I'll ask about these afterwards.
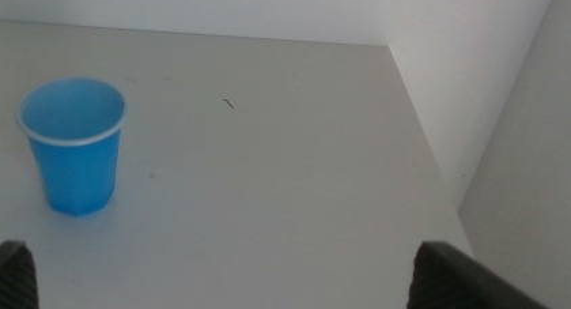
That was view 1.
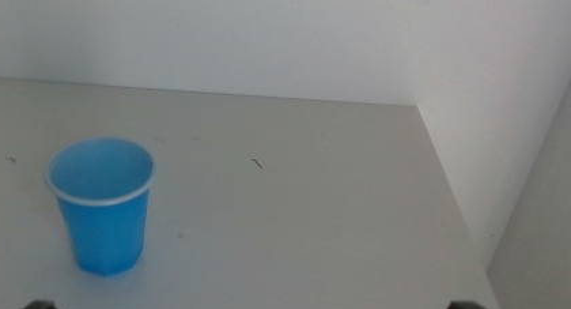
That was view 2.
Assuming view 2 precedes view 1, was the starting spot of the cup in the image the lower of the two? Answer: yes
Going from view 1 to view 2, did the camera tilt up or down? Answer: up
